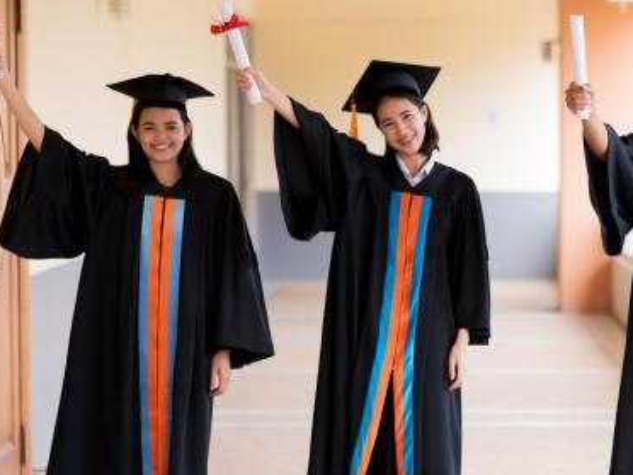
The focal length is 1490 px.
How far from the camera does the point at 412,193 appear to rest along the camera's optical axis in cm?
408

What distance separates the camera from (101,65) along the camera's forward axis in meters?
7.35

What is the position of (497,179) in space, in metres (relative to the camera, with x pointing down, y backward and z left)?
(-0.57, -14.56, -1.78)

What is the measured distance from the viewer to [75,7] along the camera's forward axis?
6808 millimetres

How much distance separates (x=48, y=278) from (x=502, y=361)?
3.75 metres

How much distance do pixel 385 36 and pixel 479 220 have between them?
1052 cm

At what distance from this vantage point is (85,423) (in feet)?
13.4

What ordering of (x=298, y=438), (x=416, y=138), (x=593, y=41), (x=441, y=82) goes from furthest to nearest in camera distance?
(x=441, y=82) → (x=593, y=41) → (x=298, y=438) → (x=416, y=138)

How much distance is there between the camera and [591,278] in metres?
11.7

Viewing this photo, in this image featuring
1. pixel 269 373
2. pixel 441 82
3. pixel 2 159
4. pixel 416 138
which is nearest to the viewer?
pixel 416 138

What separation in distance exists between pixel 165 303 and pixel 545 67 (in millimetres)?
10791

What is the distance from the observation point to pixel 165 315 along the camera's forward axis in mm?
4050

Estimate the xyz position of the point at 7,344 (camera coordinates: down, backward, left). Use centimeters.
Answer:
(39, -552, 113)

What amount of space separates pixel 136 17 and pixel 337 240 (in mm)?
4482

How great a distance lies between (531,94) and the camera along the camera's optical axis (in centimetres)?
1442

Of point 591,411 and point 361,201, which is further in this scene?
point 591,411

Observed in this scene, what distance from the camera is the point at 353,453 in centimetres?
408

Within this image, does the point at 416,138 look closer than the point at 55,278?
Yes

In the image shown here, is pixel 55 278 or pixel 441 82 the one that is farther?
pixel 441 82

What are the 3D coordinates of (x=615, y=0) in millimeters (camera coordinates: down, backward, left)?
(-1822, -11363, -2296)

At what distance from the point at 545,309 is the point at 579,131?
1.51 meters

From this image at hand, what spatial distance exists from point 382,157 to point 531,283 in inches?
405

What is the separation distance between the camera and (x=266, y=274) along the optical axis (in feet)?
47.9
